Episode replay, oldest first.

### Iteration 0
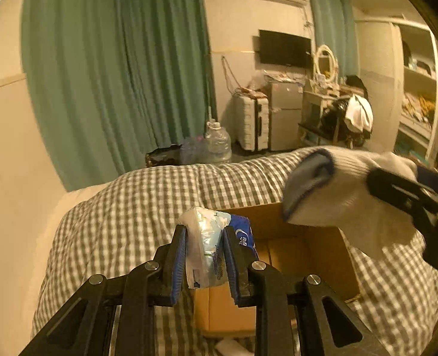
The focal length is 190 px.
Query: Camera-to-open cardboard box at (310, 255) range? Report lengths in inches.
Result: ~12.3 inches

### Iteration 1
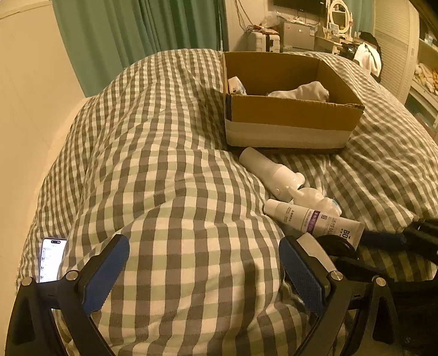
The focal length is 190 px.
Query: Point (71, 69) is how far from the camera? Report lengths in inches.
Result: ~19.3 inches
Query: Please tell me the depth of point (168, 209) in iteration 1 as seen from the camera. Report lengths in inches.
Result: ~5.4 inches

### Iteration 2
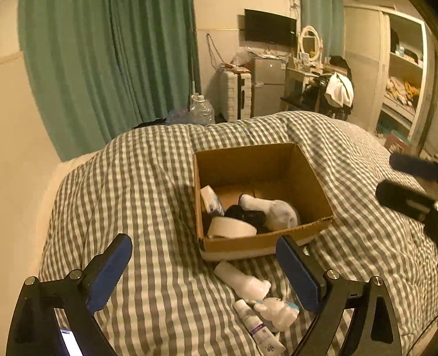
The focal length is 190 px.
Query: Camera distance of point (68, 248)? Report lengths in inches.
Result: ~9.9 inches
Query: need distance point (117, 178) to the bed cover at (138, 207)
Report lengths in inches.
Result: ~3.8 inches
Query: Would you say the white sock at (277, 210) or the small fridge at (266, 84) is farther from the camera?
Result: the small fridge

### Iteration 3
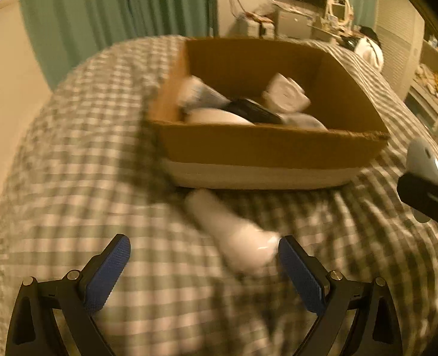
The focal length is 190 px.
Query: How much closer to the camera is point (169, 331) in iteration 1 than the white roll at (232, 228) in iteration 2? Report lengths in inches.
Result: 7.6 inches
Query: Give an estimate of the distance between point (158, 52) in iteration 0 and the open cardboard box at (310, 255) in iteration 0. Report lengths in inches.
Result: ~89.6 inches
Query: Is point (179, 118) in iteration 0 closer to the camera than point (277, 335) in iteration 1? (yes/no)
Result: no
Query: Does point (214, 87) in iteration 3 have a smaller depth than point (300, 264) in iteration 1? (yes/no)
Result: no
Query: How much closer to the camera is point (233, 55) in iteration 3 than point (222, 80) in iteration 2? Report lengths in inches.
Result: 63.8 inches
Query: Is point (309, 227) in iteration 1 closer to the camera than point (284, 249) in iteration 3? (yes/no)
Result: no
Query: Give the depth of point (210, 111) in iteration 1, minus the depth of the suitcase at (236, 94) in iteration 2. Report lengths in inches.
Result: -59.5 inches
